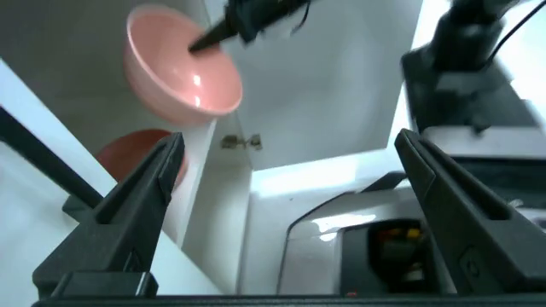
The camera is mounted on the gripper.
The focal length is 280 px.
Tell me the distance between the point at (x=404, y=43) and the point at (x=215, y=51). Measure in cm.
Approximately 39.9 cm.
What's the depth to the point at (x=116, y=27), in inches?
Around 19.7 in.
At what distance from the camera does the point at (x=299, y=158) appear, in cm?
Its depth is about 75.8 cm.
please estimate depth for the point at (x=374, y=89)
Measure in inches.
Its depth is about 25.0 in.
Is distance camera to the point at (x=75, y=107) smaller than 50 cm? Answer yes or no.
no
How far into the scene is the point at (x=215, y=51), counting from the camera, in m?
Around 0.404 m.
